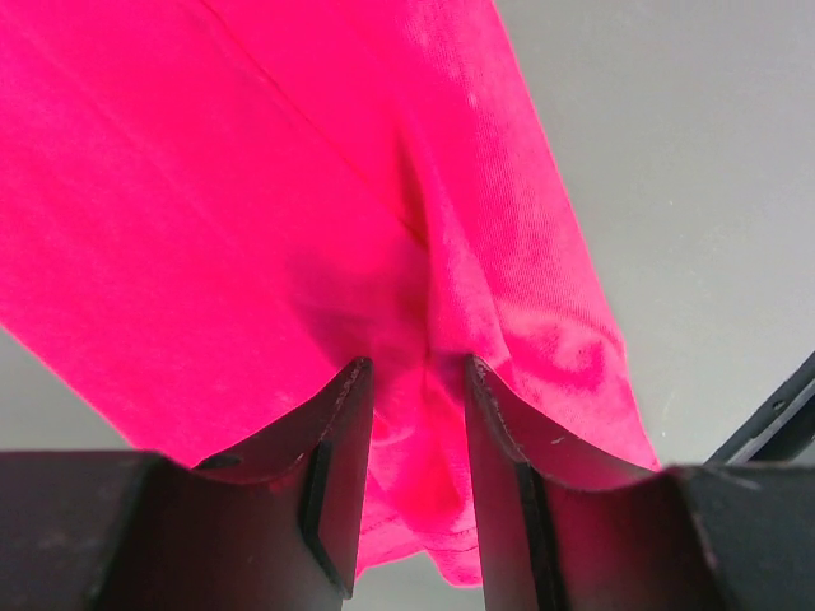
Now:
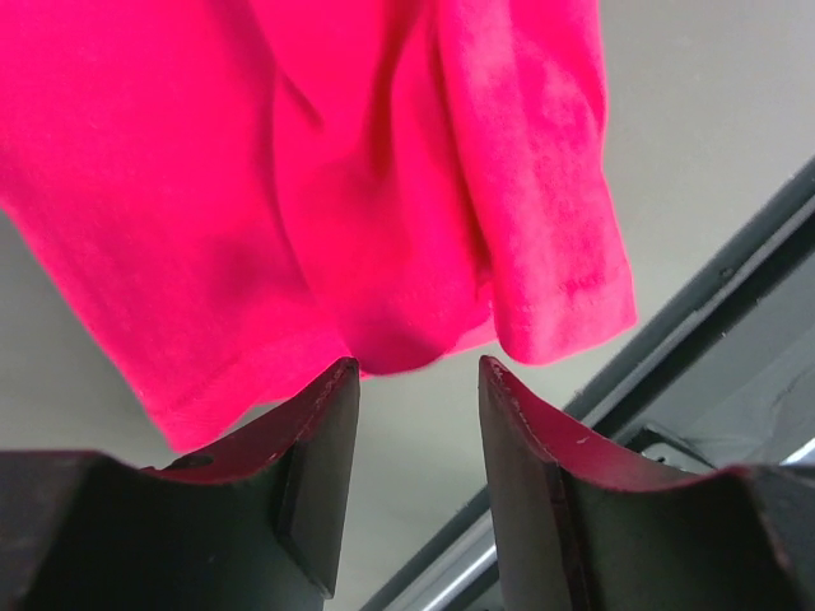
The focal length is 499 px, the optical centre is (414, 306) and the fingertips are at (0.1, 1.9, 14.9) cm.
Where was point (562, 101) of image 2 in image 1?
[579, 350]
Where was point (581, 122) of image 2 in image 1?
[601, 362]
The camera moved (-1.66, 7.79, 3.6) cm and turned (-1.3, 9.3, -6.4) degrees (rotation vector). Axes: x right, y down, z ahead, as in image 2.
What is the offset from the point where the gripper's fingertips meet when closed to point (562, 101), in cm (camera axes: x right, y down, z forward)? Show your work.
Same point in image 1: (579, 350)
Lens distortion: small
Corrected for the turn = (579, 350) rotated by (1.3, -9.3, 6.4) degrees = (488, 350)
Parallax in y = 350 - 101 = 249 px
Pixels from centre = 350 - 306 = 44 px
Depth = (focal length · move down - pixels from centre · move ahead) / parallax = (499 · 7.79 - 44 · 3.6) / 249 = (3887.21 - 158.4) / 249 = 3728.81 / 249 = 15.0 cm
Right of the camera = (x - centre x) · depth / focal length = (562 - 414) · 15.0 / 499 = 4.4 cm
Down from the camera = (y - centre y) · depth / focal length = (101 - 306) · 15.0 / 499 = -6.2 cm
From the fingertips = (right, down, depth) - fingertips = (4.4, -6.2, 15.0) - (0.1, 1.9, 14.9) = (4.3, -8.1, 0.1) cm
Between the fingers? no
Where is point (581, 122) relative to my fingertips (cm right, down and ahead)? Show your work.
Same point in image 1: (601, 362)
Lens distortion: small
Corrected for the turn = (601, 362) rotated by (1.3, -9.3, 6.4) degrees = (507, 363)
Parallax in y = 363 - 122 = 241 px
Pixels from centre = 363 - 306 = 57 px
Depth = (focal length · move down - pixels from centre · move ahead) / parallax = (499 · 7.79 - 57 · 3.6) / 241 = (3887.21 - 205.2) / 241 = 3682.01 / 241 = 15.3 cm
Right of the camera = (x - centre x) · depth / focal length = (581 - 414) · 15.3 / 499 = 5.1 cm
Down from the camera = (y - centre y) · depth / focal length = (122 - 306) · 15.3 / 499 = -5.6 cm
From the fingertips = (right, down, depth) - fingertips = (5.1, -5.6, 15.3) - (0.1, 1.9, 14.9) = (5.0, -7.5, 0.4) cm
Between the fingers? no
